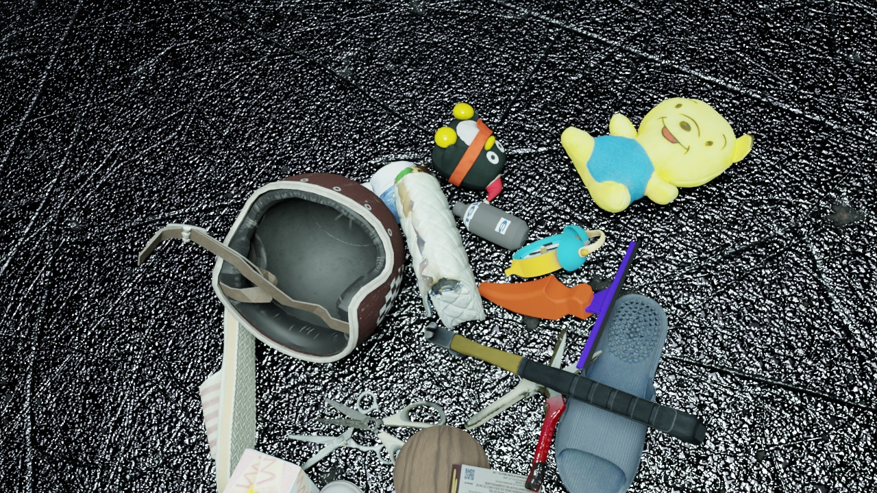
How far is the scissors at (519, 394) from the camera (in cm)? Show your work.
Edge pixels: (465, 428), (567, 330)
Real size parallel to the image plane ≈ 16.9 cm
Apparent size = √((567 - 465)² + (428 - 330)²) = 141 px
Focal length ≈ 630 px
Depth = focal length × real size / apparent size = 630 × 16.9 / 141 = 75.5 cm
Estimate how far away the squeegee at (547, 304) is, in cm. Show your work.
Edge pixels: (479, 291), (638, 244)
Real size parallel to the image plane ≈ 21.3 cm
Apparent size = √((638 - 479)² + (291 - 244)²) = 166 px
Depth = focal length × real size / apparent size = 630 × 21.3 / 166 = 80.8 cm
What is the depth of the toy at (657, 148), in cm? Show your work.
Edge pixels: (584, 184), (752, 136)
Real size parallel to the image plane ≈ 23.7 cm
Apparent size = √((752 - 584)² + (184 - 136)²) = 175 px
Depth = focal length × real size / apparent size = 630 × 23.7 / 175 = 85.3 cm
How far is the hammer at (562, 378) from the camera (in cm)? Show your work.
Edge pixels: (425, 327), (705, 435)
Real size parallel to the image plane ≈ 33.2 cm
Apparent size = √((705 - 425)² + (435 - 327)²) = 300 px
Depth = focal length × real size / apparent size = 630 × 33.2 / 300 = 69.7 cm
